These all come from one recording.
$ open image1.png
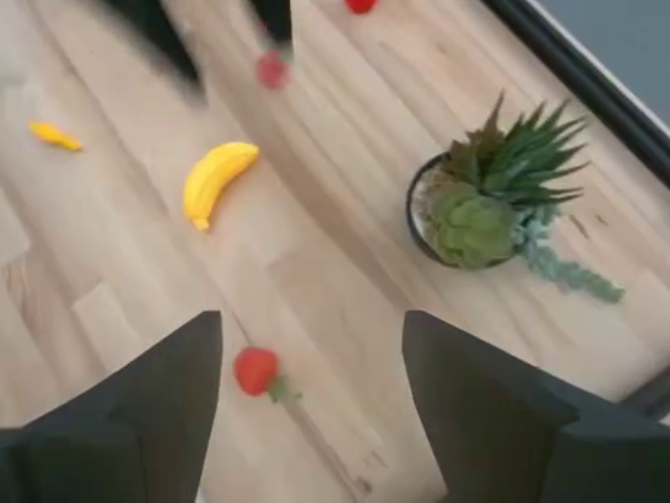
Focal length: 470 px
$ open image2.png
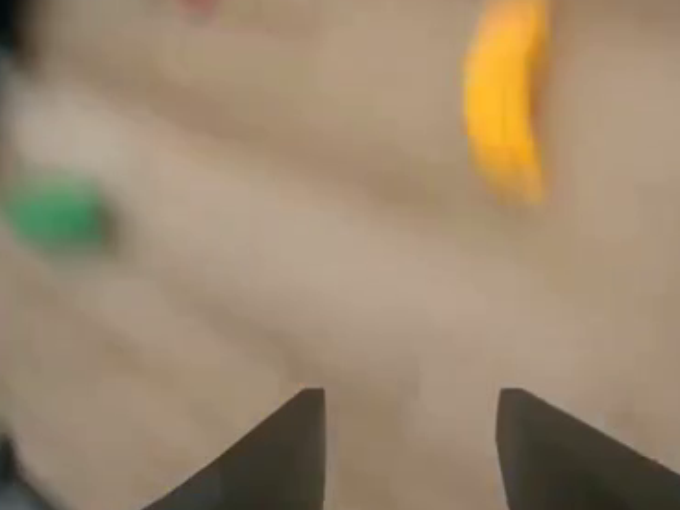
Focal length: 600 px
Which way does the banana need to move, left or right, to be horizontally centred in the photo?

left

